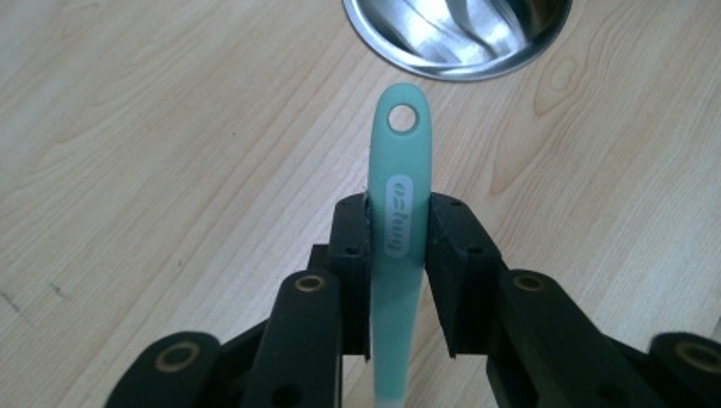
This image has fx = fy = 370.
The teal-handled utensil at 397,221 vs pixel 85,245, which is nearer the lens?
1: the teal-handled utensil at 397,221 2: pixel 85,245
1

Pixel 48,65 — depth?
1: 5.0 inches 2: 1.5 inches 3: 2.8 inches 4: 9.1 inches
4

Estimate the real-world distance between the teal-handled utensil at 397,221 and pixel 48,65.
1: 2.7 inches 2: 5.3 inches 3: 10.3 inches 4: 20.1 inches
3

